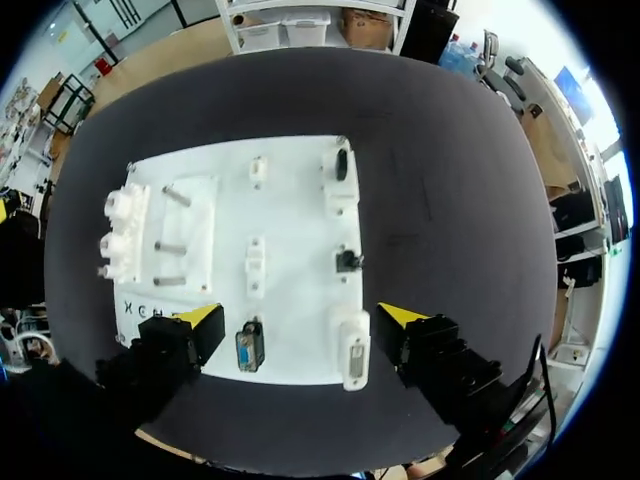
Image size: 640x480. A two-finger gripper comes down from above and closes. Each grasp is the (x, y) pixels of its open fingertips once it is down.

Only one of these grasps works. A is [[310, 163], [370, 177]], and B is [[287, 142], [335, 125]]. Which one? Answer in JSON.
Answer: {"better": "A", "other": "misses"}

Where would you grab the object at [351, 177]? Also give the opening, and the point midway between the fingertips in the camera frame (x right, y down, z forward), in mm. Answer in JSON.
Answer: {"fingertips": [[313, 158], [362, 195]], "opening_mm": 54, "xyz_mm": [25, -50, 176]}

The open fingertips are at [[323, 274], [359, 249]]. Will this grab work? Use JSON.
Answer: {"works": true}

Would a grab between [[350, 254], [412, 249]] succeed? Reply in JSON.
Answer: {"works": false, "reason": "finger_hits_object"}

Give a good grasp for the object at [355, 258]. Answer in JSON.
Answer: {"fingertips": [[318, 263], [367, 262]]}

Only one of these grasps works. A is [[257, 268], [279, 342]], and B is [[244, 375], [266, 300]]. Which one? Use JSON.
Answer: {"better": "B", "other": "slips"}

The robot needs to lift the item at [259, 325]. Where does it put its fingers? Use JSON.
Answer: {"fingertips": [[241, 307], [269, 373]]}

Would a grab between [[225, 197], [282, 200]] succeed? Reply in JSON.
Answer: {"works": false, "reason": "misses"}

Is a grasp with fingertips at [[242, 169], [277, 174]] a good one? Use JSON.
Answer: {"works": true}

